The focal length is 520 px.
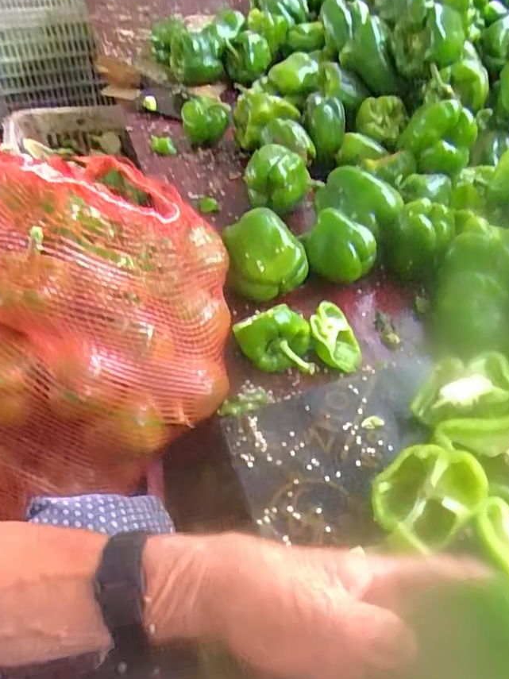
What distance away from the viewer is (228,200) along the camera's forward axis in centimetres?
76.3

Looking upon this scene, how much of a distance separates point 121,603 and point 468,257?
50.2 centimetres

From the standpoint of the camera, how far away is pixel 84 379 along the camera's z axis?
1.344 feet

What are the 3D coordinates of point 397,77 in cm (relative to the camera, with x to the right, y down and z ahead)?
(20.2, -36.3, 75.8)

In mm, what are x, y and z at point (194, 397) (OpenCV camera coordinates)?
(-52, 53, 459)

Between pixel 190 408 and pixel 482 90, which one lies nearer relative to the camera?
pixel 190 408

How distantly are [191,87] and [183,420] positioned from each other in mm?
780

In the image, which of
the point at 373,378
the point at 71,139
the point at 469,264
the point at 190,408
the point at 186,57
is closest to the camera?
the point at 190,408

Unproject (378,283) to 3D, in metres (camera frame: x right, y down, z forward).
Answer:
(0.153, -0.067, 0.640)

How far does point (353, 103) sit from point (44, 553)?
0.777 meters

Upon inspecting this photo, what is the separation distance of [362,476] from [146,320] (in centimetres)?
22.6

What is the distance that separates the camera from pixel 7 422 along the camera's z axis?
16.71 inches

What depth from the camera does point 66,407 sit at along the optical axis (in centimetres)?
41.6

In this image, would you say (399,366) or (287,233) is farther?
(287,233)

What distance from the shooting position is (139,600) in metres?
0.263

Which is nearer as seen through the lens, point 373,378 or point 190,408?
point 190,408

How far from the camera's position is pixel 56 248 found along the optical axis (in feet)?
1.354

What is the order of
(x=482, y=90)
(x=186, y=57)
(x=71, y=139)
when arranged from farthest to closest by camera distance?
(x=71, y=139) > (x=186, y=57) > (x=482, y=90)

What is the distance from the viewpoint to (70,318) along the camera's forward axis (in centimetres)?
41.6

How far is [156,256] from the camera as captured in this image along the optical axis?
1.579 ft

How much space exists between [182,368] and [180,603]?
22.3 cm

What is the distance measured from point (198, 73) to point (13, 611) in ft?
3.066

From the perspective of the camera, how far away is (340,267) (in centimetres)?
60.8
